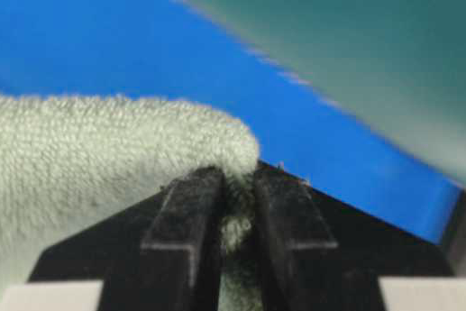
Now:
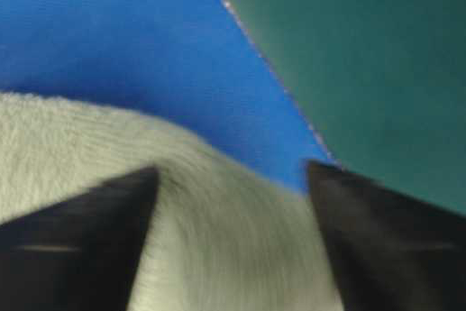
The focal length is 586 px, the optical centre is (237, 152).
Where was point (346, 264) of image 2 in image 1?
on the gripper
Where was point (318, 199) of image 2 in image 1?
on the gripper
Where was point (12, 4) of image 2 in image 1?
out of view
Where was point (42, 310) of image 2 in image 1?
on the gripper
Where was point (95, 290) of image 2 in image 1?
on the gripper
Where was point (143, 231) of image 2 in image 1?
on the gripper
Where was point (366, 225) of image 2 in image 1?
on the gripper
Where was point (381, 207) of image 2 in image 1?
on the gripper
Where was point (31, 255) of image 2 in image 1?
on the gripper
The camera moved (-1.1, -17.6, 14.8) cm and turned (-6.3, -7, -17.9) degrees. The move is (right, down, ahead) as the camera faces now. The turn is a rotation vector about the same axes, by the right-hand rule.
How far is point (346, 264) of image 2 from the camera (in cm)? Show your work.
Same point in image 1: it moves with the camera, so can't triangulate
Depth by eye ≈ 12.6 cm
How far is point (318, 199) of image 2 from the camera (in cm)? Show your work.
Same point in image 1: it moves with the camera, so can't triangulate
Depth by eye ≈ 14.4 cm
